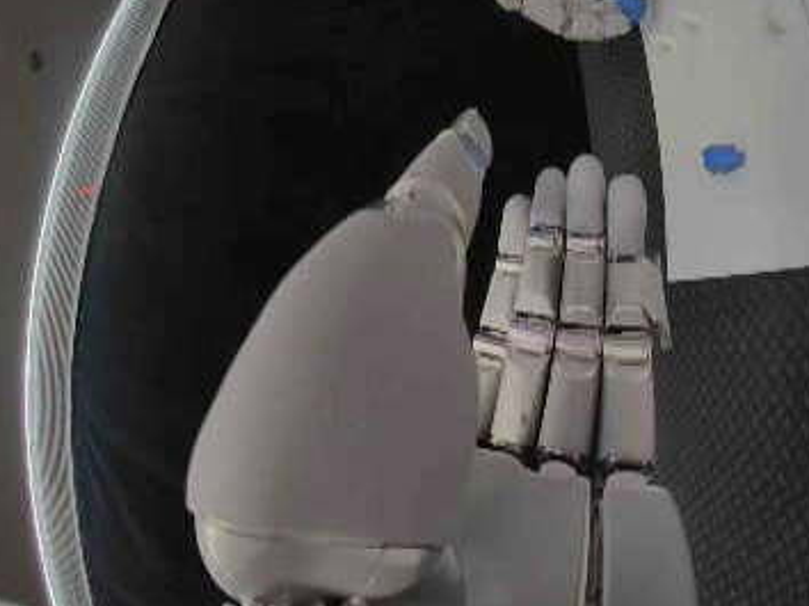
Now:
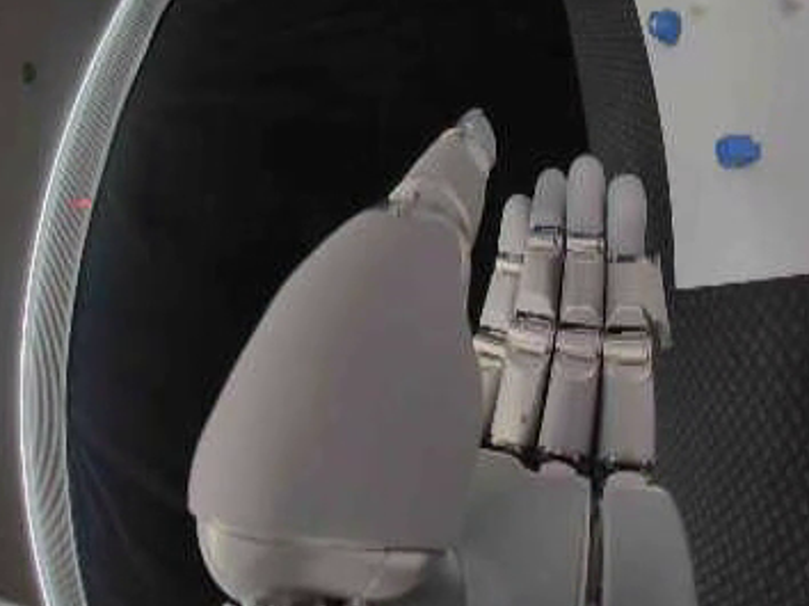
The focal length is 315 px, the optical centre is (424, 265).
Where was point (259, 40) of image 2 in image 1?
[265, 31]
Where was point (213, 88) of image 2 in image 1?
[219, 79]
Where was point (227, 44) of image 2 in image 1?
[233, 35]
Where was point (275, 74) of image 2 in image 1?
[281, 66]
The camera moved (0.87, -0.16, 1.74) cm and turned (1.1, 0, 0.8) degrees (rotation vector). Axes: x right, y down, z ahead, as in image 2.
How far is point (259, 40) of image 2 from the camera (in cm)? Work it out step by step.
Same point in image 1: (265, 31)
Lens distortion: too large to triangulate
Depth ≈ 98.0 cm
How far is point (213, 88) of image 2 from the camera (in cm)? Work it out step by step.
Same point in image 1: (219, 79)
Lens distortion: too large to triangulate
Depth ≈ 97.5 cm
